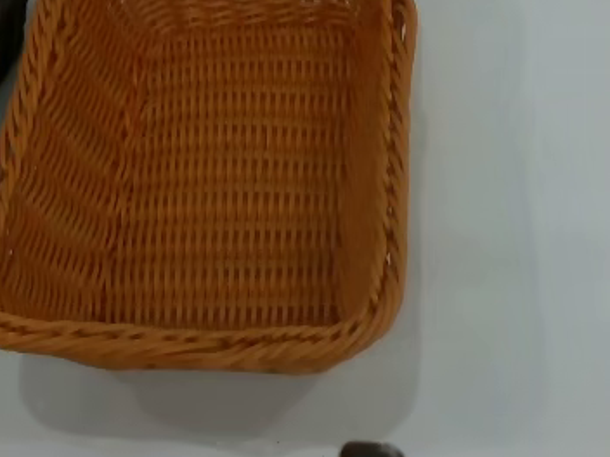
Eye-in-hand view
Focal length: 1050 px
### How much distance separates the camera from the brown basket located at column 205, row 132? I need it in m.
0.603

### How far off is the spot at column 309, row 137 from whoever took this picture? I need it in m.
0.596

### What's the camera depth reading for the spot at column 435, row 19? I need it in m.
0.648

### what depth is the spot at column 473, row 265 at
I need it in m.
0.549

